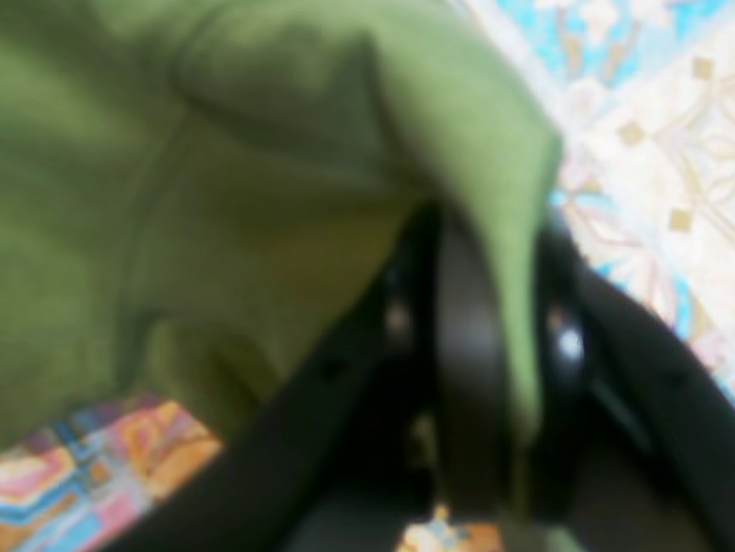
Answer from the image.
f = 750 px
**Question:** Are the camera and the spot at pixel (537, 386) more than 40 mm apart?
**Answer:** yes

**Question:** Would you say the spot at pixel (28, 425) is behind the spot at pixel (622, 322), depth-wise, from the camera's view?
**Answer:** yes

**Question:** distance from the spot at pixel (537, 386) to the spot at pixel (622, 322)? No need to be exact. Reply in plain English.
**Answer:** The distance is about 13 mm.

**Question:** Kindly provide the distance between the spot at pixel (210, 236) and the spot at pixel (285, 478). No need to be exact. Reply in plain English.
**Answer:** About 124 mm apart.

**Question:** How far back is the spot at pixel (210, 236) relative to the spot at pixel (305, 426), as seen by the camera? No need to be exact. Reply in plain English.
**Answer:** Just about 109 mm.

